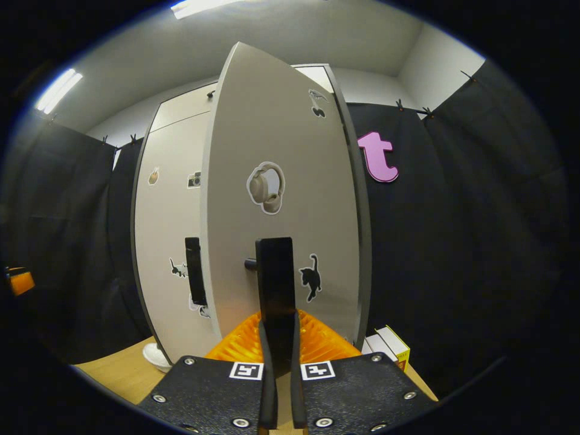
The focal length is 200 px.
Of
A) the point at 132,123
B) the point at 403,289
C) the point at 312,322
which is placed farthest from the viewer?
the point at 132,123

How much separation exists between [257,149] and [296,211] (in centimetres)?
8.8

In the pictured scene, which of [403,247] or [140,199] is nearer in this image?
[140,199]

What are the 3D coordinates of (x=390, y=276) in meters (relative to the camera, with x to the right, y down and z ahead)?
(0.493, 0.319, 0.810)

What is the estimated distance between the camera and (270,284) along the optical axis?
0.14 meters

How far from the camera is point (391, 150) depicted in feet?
2.94

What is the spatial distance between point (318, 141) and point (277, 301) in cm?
24.5

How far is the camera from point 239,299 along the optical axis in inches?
6.04

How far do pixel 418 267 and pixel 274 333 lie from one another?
96.6 centimetres

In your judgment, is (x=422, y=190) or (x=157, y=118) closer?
(x=157, y=118)

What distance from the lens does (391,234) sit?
0.84m

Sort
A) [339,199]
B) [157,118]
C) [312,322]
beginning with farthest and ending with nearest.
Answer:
[157,118], [339,199], [312,322]

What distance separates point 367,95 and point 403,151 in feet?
2.41

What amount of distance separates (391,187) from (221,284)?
956mm

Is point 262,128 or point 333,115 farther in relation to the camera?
point 333,115

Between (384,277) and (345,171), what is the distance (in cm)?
75.4

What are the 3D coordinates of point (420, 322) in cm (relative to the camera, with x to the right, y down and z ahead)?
(72.2, 63.9, 72.5)

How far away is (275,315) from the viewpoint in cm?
13.2

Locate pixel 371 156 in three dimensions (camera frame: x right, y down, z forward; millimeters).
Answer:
(424, -361, 896)

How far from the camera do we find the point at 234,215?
164mm

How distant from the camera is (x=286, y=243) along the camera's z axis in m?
0.15

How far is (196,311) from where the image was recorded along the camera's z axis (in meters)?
0.29

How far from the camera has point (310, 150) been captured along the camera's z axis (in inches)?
9.83
